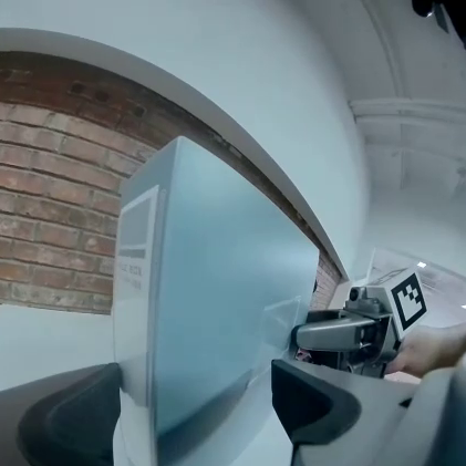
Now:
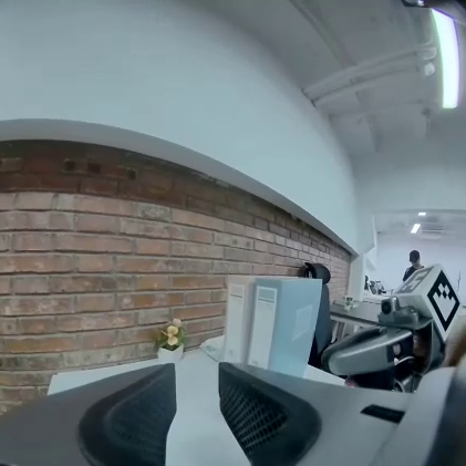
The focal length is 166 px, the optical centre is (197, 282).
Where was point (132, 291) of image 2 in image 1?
[100, 233]
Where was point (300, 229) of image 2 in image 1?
[301, 231]
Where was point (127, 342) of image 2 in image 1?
[82, 288]
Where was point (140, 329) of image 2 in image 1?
[98, 277]
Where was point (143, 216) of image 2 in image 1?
[137, 156]
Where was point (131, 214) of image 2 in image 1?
[124, 150]
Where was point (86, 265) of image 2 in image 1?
[60, 192]
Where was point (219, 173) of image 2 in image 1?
[234, 138]
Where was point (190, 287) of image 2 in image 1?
hidden
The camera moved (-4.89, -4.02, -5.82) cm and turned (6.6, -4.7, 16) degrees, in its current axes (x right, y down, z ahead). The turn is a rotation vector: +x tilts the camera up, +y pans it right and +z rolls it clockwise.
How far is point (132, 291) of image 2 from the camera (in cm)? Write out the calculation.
Match in image 1: (100, 233)
Lens distortion: too large to triangulate
Estimated depth ≈ 51.0 cm
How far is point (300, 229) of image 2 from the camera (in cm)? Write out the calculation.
Match in image 1: (301, 231)
Lens distortion: too large to triangulate
Estimated depth ≈ 103.7 cm
